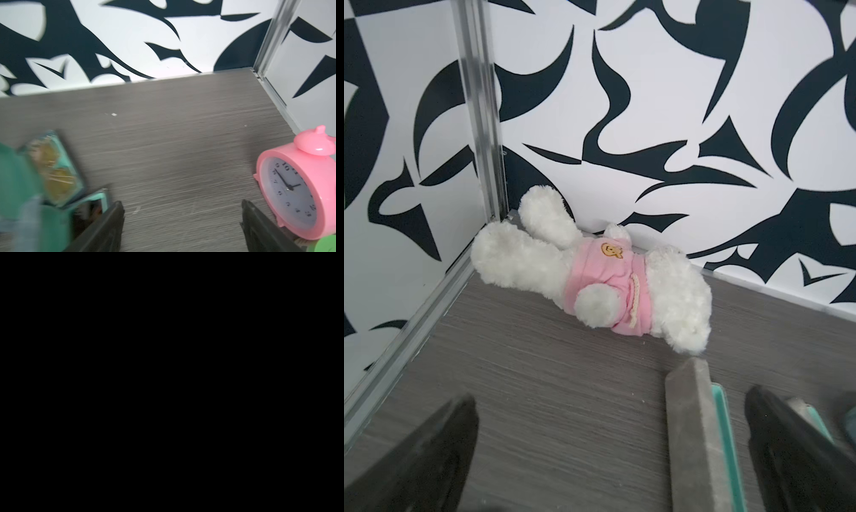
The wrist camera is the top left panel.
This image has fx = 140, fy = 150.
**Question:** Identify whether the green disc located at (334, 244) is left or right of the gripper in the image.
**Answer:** Right

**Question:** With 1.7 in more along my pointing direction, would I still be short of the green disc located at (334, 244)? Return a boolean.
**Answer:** False

